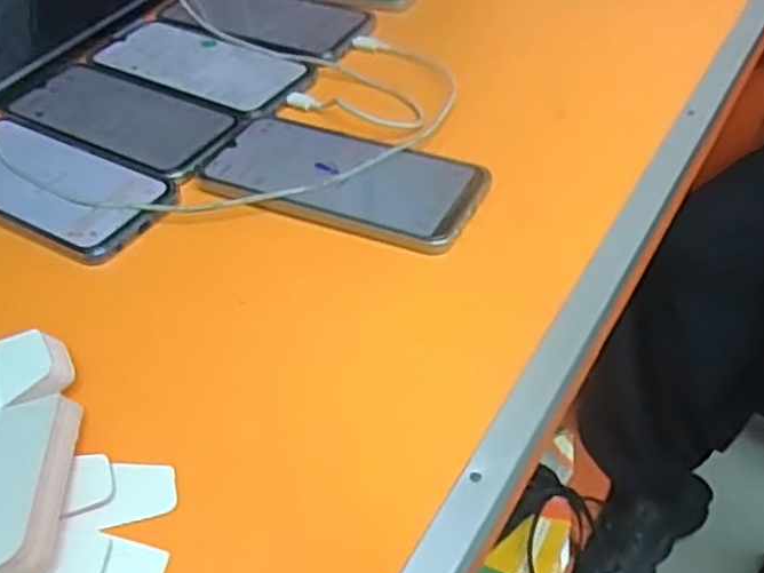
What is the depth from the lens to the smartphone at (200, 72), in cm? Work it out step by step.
Edges: (93, 57), (307, 73)
Real span parallel to the image plane ≈ 16.2 cm
Apparent span = √((307 - 93)² + (73 - 57)²) = 215 px
Focal length ≈ 820 px
Depth = focal length · real span / apparent span = 820 · 16.2 / 215 = 61.8 cm
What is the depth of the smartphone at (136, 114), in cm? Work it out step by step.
Edges: (7, 108), (236, 124)
Real span parallel to the image plane ≈ 16.0 cm
Apparent span = √((236 - 7)² + (124 - 108)²) = 230 px
Depth = focal length · real span / apparent span = 820 · 16.0 / 230 = 57.0 cm
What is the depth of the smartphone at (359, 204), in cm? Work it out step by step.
Edges: (217, 152), (470, 215)
Real span parallel to the image plane ≈ 16.1 cm
Apparent span = √((470 - 217)² + (215 - 152)²) = 261 px
Depth = focal length · real span / apparent span = 820 · 16.1 / 261 = 50.6 cm
